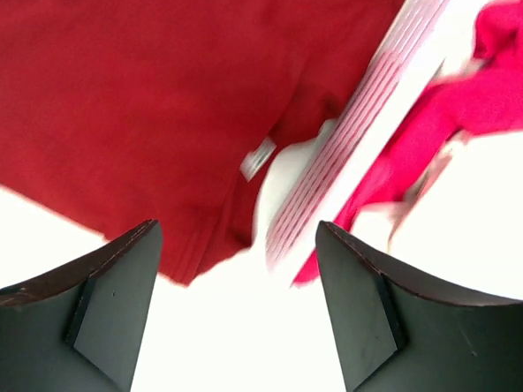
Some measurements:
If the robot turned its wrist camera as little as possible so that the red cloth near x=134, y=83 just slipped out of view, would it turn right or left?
right
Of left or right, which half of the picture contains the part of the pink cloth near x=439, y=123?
right
